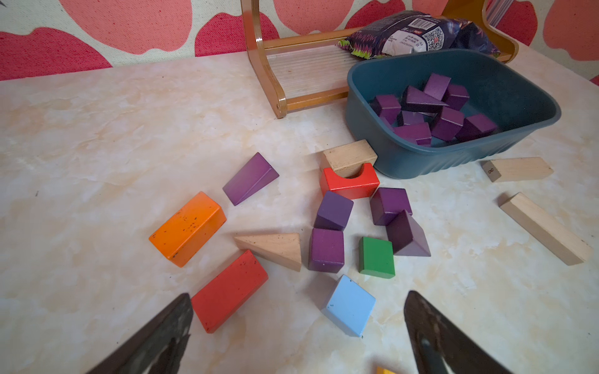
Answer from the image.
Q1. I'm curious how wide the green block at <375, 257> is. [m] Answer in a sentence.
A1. The breadth of the green block at <375, 257> is about 0.032 m.

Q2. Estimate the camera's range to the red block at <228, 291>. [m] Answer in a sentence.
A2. Measured from the camera, the red block at <228, 291> is 0.177 m away.

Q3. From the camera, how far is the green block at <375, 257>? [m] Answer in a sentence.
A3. The scene depth at the green block at <375, 257> is 0.199 m.

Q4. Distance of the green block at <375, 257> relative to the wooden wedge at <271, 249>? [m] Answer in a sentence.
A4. The distance of the wooden wedge from the green block at <375, 257> is about 0.099 m.

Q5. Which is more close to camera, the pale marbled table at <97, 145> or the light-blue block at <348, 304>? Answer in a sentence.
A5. In this photo, of the pale marbled table and the light-blue block at <348, 304>, the one closer to the camera is the light-blue block.

